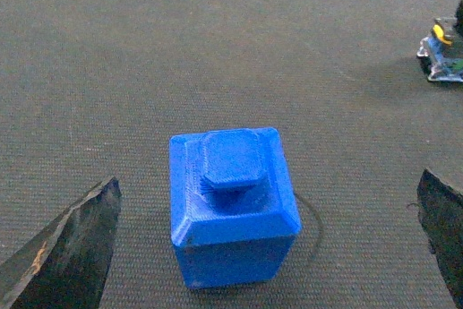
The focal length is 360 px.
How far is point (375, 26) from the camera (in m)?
0.314
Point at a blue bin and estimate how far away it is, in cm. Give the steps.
Pixel: (235, 218)
Opposite edges: (171, 214), (293, 199)
Size in pixels = √((293 − 171)² + (214 − 199)²) = 123 px
Actual size ≈ 4.3 cm
Depth = focal length × actual size / size in pixels = 360 × 4.3 / 123 = 12.6 cm
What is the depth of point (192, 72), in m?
0.270
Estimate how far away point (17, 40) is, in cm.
28.7
